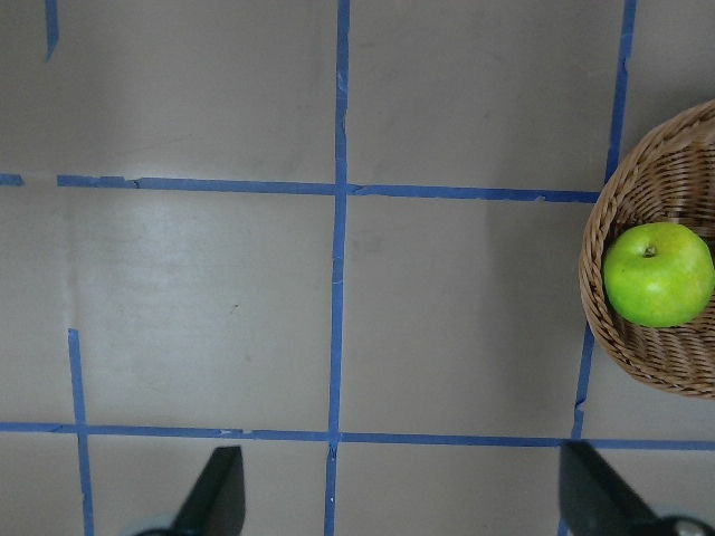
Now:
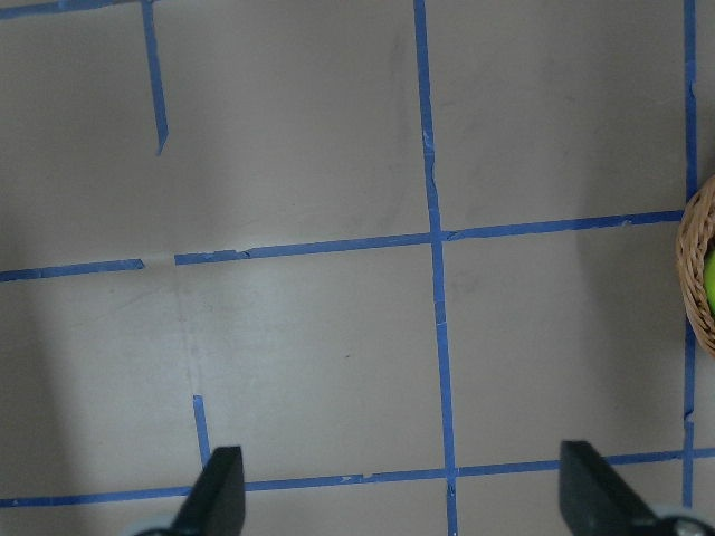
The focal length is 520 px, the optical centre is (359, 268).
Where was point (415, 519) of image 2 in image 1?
[292, 480]
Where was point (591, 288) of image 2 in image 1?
[496, 263]
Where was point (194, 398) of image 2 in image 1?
[70, 331]
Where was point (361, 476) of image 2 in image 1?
[240, 431]
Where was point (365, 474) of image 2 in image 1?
[245, 429]
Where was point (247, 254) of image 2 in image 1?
[136, 183]
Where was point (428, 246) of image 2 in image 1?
[331, 198]
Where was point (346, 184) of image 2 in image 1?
[250, 120]
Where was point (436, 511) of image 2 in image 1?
[314, 474]
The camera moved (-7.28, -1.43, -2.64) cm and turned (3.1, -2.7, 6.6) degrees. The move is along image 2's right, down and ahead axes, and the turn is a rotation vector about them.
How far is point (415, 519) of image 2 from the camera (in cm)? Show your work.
Same point in image 1: (292, 480)
Lens distortion: small
With the camera's turn undone = (292, 480) rotated by (-3.1, 2.7, -6.6) degrees = (342, 518)
Parallax in x = 342 - 415 = -73 px
Pixels from centre = 342 - 359 = -17 px
Depth = (focal length · move right - pixels from centre · move ahead) / parallax = (520 · (-7.28) - (-17) · (-2.64)) / (-73) = (-3785.6 - 44.88) / (-73) = -3830.48 / (-73) = 52.5 cm
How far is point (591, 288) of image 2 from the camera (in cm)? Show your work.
Same point in image 1: (496, 263)
Lens distortion: small
With the camera's turn undone = (496, 263) rotated by (-3.1, 2.7, -6.6) degrees = (523, 274)
Parallax in x = 523 - 591 = -68 px
Pixels from centre = 523 - 359 = 164 px
Depth = (focal length · move right - pixels from centre · move ahead) / parallax = (520 · (-7.28) - 164 · (-2.64)) / (-68) = (-3785.6 - (-432.96)) / (-68) = -3352.64 / (-68) = 49.3 cm
